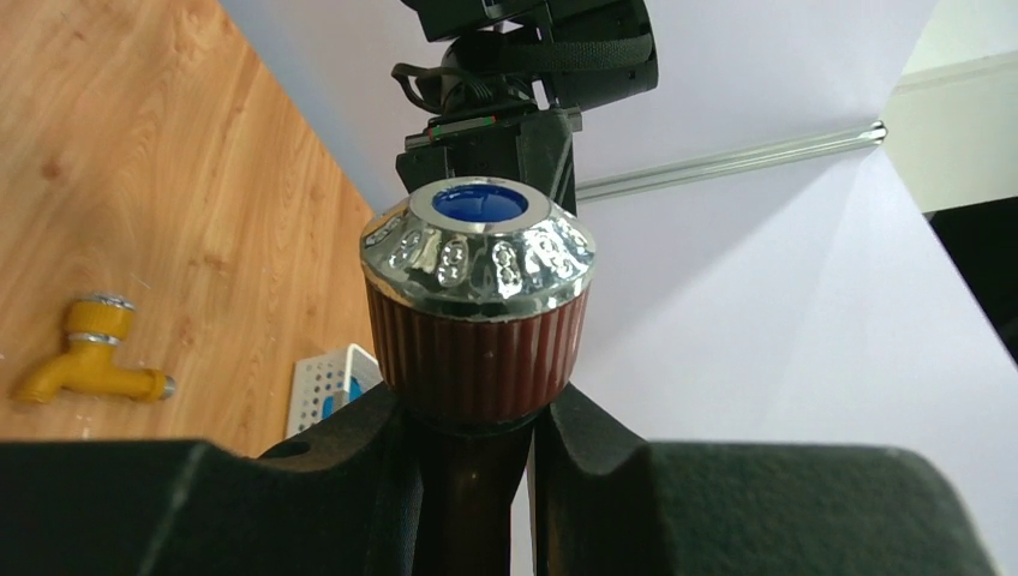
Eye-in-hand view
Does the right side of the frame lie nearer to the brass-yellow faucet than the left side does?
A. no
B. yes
A
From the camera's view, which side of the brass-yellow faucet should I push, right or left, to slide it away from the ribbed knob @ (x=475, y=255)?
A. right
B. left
A
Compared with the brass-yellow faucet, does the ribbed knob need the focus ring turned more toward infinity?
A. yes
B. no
B
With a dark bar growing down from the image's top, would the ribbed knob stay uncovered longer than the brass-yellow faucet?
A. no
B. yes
A
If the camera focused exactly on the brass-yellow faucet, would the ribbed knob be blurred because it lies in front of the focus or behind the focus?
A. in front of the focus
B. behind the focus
A
